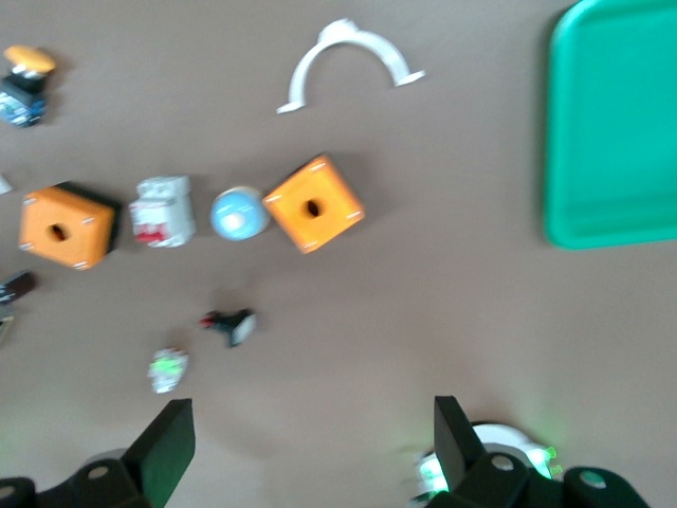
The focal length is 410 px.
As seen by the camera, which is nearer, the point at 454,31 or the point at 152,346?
the point at 454,31

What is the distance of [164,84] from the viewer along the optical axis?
17.90 inches

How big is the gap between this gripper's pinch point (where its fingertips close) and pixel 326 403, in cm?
49.2

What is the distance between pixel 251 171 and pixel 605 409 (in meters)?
0.611

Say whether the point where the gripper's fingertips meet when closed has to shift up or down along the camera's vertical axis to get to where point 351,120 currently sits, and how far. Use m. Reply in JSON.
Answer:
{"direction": "up", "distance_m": 0.212}

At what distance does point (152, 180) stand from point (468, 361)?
477 mm

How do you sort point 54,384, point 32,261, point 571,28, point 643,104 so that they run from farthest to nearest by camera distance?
point 54,384
point 32,261
point 643,104
point 571,28

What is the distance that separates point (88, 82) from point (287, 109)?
0.228 metres

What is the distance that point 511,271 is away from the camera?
1.715 ft

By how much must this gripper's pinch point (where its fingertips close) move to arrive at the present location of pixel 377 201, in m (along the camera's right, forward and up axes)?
(0.054, 0.332, 0.125)

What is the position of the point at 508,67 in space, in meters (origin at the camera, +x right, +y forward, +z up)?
(0.177, 0.430, 0.199)

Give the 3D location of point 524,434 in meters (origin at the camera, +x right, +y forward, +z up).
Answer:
(0.284, 0.631, -0.278)

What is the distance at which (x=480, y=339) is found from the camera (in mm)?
567

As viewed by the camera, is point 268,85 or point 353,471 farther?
point 353,471

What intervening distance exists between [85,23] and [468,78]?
0.414 m

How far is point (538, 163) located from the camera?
0.467 metres

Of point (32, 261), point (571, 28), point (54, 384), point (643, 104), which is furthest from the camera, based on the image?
point (54, 384)

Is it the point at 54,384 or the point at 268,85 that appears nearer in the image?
the point at 268,85

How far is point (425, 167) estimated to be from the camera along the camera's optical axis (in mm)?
477

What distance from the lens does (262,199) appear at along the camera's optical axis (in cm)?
50.1

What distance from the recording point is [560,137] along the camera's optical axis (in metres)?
0.431

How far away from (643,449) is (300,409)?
53.6 centimetres

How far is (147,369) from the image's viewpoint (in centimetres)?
61.9

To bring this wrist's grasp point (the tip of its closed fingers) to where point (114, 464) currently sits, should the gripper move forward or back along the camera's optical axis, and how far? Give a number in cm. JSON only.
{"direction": "back", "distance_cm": 5.7}

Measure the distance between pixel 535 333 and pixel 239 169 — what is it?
447mm

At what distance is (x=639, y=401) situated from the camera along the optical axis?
595 millimetres

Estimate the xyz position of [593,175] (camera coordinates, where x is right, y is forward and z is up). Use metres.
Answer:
(0.292, 0.469, 0.093)
